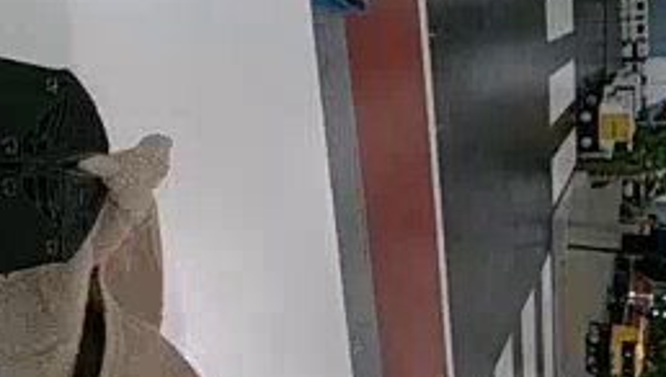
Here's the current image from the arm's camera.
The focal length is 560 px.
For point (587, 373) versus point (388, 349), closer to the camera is point (388, 349).
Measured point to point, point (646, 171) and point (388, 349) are 22.6 ft apart.
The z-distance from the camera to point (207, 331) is 1.5 ft.
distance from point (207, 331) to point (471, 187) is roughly 11.7 ft
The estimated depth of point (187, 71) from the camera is 1.4 ft.
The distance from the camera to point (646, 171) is 26.8 ft.
